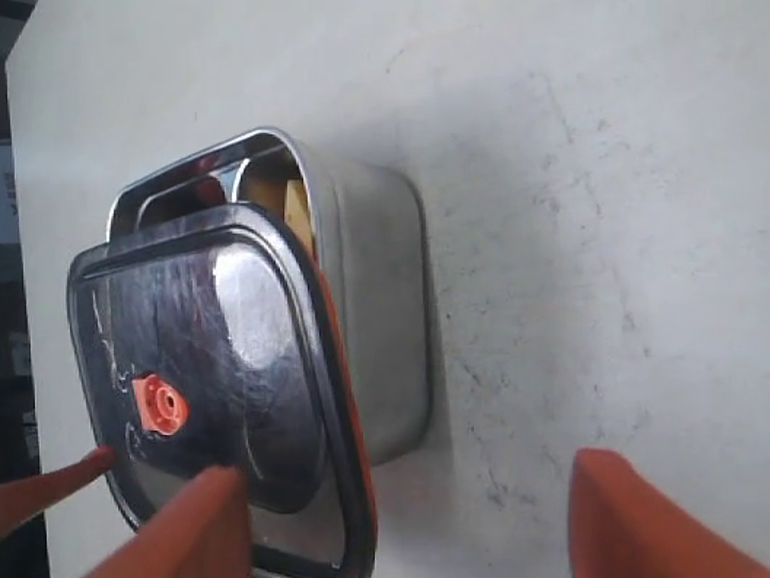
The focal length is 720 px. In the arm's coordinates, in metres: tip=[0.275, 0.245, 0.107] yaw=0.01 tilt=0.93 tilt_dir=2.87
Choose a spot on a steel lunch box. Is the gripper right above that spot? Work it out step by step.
Steel lunch box: pixel (378, 278)
Going straight down, the gripper lands at: (763, 414)
Error right in the picture ≈ -0.136 m
Error up in the picture ≈ 0.028 m
Picture right, in the arm's axes = (cos(yaw), sin(yaw)) = (cos(0.01), sin(0.01)) = (1.000, 0.010)
Picture up, in the arm's axes = (-sin(yaw), cos(yaw)) = (-0.010, 1.000)
Move = error right × picture right + error up × picture up = -0.136 × (1.000, 0.010) + 0.028 × (-0.010, 1.000) = (-0.136, 0.027) m
Goal = tip + move = (0.275, 0.245) + (-0.136, 0.027) = (0.139, 0.272) m
Distance to move = √((-0.136)² + 0.027²) = 0.139 m
Lined up (within 0.02 m)? 0.139 ≥ 0.02, so no
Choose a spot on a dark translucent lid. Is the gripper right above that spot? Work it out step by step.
Dark translucent lid: pixel (218, 365)
Going straight down, the gripper lands at: (763, 414)
Error right in the picture ≈ -0.157 m
Error up in the picture ≈ -0.004 m
Picture right, in the arm's axes = (cos(yaw), sin(yaw)) = (cos(0.01), sin(0.01)) = (1.000, 0.010)
Picture up, in the arm's axes = (-sin(yaw), cos(yaw)) = (-0.010, 1.000)
Move = error right × picture right + error up × picture up = -0.157 × (1.000, 0.010) + (-0.004) × (-0.010, 1.000) = (-0.157, -0.006) m
Goal = tip + move = (0.275, 0.245) + (-0.157, -0.006) = (0.118, 0.239) m
Distance to move = √((-0.157)² + (-0.006)²) = 0.157 m
Lined up (within 0.02 m)? 0.157 ≥ 0.02, so no
